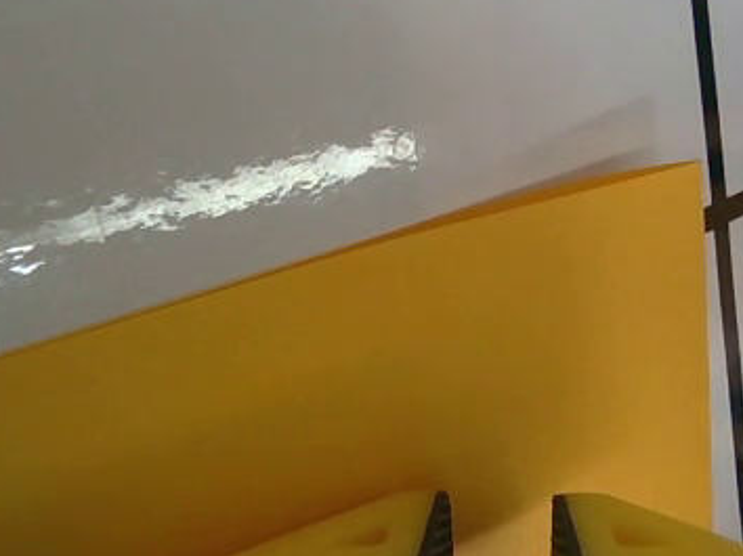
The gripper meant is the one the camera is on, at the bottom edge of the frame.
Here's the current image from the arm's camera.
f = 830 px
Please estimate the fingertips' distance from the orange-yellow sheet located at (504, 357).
19 mm

